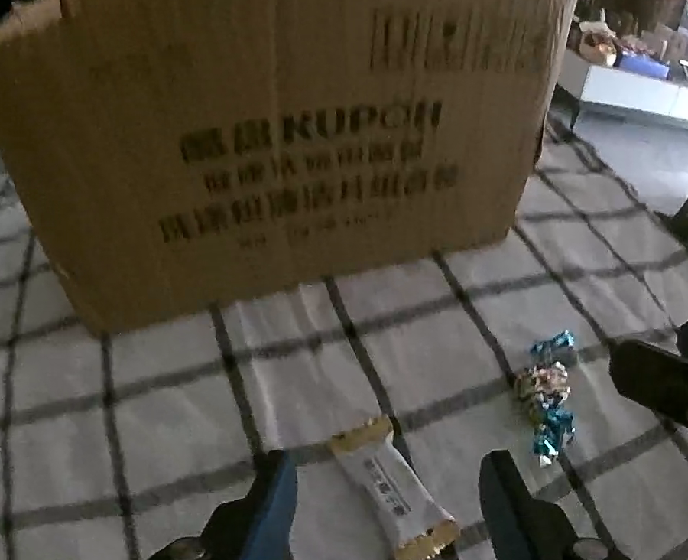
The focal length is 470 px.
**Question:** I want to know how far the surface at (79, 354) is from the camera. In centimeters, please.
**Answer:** The surface at (79, 354) has a depth from the camera of 20.3 cm.

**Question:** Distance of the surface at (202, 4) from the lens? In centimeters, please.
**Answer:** The camera is separated from the surface at (202, 4) by 12.3 cm.

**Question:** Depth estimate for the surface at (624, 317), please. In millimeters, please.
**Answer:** The estimated depth of the surface at (624, 317) from the camera is 218 mm.

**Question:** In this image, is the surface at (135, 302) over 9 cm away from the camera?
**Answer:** yes

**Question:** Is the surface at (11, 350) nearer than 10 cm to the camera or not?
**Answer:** no

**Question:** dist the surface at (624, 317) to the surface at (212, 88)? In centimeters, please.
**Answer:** Measured in 3D, the distance from the surface at (624, 317) to the surface at (212, 88) is 22.1 cm.

